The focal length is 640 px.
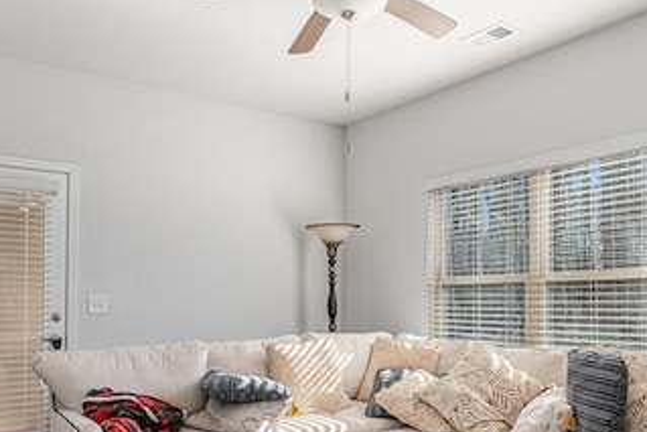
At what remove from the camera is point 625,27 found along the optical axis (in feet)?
12.2

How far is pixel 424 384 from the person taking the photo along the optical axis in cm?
362

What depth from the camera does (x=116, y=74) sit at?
454cm

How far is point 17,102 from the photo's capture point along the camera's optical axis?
4236mm

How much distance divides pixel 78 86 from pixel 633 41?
346 centimetres

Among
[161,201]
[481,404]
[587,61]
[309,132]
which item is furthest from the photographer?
[309,132]

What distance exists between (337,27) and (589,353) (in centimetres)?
223

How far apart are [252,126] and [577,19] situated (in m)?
2.54

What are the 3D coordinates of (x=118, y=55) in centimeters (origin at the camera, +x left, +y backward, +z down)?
(130, -421, -99)

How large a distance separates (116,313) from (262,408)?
1637 mm

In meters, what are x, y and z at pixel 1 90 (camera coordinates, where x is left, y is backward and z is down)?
(2.04, -4.19, -0.77)

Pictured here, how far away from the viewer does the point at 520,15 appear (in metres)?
3.64

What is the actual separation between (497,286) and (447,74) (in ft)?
4.92

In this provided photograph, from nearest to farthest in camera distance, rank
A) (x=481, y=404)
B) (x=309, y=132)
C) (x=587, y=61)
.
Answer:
(x=481, y=404)
(x=587, y=61)
(x=309, y=132)

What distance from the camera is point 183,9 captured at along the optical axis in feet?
11.7

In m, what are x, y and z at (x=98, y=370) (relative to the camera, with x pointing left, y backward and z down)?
(1.20, -3.32, 0.83)

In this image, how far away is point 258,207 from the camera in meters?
5.20

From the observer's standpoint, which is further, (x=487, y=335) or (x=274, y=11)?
(x=487, y=335)

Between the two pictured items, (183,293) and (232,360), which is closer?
(232,360)

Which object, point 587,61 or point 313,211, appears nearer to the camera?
point 587,61

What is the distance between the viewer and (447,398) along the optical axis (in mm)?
3416

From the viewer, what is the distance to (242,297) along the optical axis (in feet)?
16.5

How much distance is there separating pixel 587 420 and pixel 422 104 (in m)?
2.91
